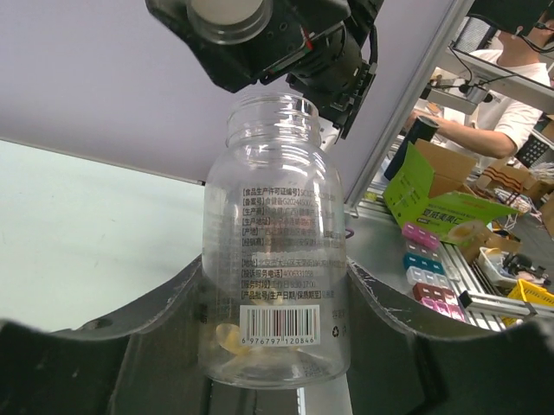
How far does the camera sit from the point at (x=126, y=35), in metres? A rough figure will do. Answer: 0.63 metres
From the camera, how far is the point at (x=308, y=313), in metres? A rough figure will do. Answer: 0.10 metres
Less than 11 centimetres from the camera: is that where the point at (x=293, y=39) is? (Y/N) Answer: N
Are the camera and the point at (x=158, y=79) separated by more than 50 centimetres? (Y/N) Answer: Y
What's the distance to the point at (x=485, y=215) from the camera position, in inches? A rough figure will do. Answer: 33 inches
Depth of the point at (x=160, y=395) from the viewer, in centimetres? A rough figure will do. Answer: 7 centimetres
